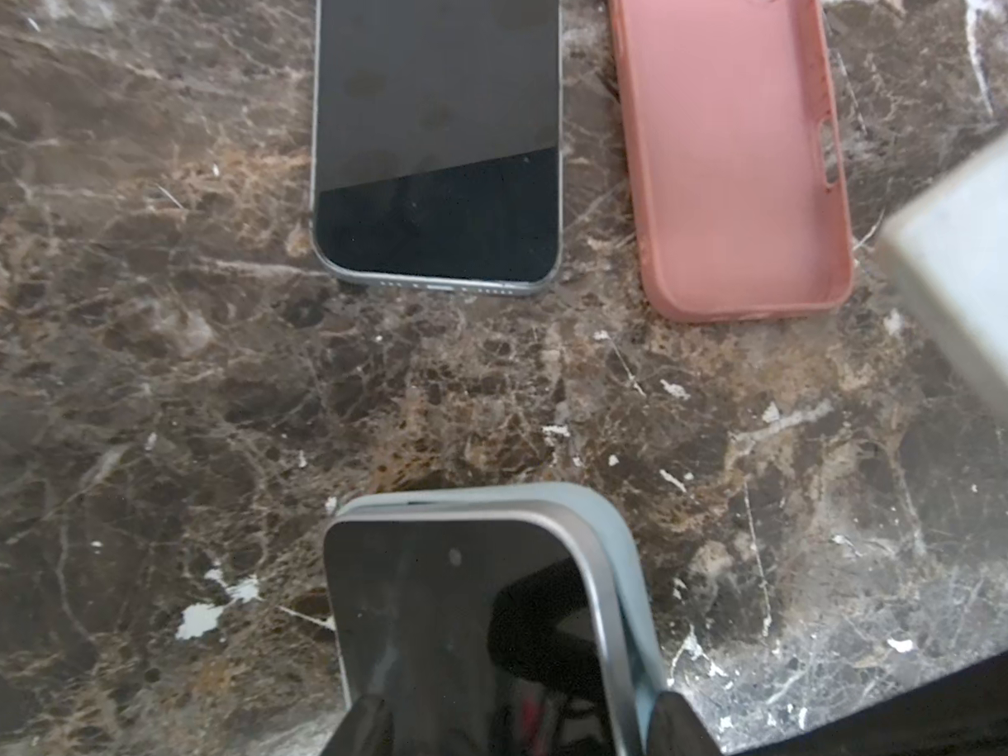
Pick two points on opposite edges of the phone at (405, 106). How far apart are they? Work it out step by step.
Real span ≈ 7.1 cm
Edges: (314, 106), (559, 106)
Apparent span = 559 - 314 = 245 px
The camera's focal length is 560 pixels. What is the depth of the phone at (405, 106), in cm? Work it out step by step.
Distance from the camera = focal length × real span / apparent span = 560 × 7.1 / 245 = 16.2 cm
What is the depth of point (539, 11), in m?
0.171
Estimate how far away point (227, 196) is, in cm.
15.2
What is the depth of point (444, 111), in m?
0.162
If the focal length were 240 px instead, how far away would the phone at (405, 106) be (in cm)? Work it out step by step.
Distance from the camera = focal length × real span / apparent span = 240 × 7.1 / 245 = 7.0 cm
